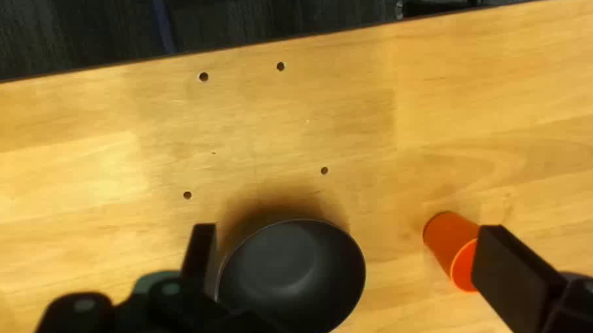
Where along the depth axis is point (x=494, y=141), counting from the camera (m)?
Estimated at 0.603 m.
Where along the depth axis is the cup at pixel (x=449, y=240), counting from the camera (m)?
Estimated at 0.592 m.
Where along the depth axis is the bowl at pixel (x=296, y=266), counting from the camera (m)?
Estimated at 0.598 m.
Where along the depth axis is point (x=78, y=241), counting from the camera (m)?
Estimated at 0.525 m.
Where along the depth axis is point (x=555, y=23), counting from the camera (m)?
Estimated at 0.569 m.
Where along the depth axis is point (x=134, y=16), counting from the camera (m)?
Estimated at 1.223 m.
